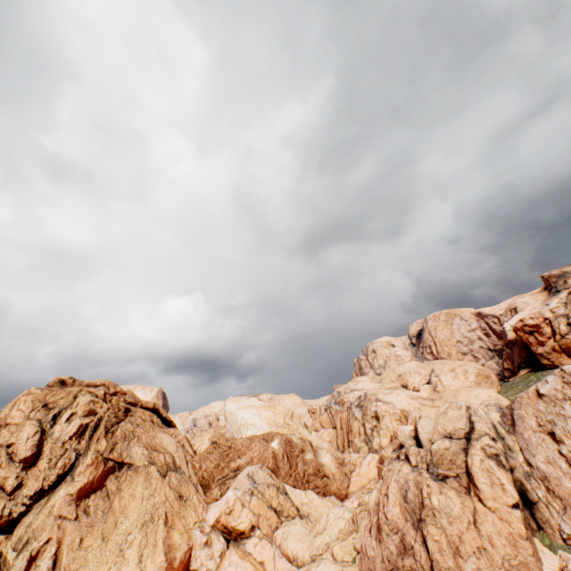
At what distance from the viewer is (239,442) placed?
151 ft

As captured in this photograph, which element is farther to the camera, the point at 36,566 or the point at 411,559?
the point at 36,566

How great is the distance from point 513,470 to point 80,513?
37319mm

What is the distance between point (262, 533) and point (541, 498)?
2839cm

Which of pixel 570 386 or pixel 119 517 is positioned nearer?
pixel 570 386

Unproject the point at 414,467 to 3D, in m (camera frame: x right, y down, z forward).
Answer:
(9.33, 13.20, 20.66)

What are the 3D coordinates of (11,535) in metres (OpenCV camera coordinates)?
(-26.41, 24.09, 27.48)

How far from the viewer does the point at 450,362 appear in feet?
252

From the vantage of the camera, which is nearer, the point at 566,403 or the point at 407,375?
the point at 566,403

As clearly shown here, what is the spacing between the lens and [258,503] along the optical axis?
34.8m

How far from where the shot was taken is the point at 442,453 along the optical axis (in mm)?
19156

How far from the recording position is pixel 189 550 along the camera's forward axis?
30609mm

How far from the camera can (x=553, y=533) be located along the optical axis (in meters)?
14.6

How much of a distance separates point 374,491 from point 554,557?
13102 millimetres

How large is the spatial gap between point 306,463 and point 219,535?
16.4m

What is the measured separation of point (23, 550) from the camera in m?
24.3

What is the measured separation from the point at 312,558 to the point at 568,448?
23.6 meters

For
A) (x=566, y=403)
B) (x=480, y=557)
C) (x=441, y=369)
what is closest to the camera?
(x=480, y=557)

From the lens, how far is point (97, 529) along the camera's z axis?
28.0 metres

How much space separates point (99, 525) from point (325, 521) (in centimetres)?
2304

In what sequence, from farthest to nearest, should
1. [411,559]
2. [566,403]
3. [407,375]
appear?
[407,375], [411,559], [566,403]

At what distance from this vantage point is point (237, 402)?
6284 centimetres

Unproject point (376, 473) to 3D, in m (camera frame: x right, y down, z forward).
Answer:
(15.18, 31.47, 47.84)
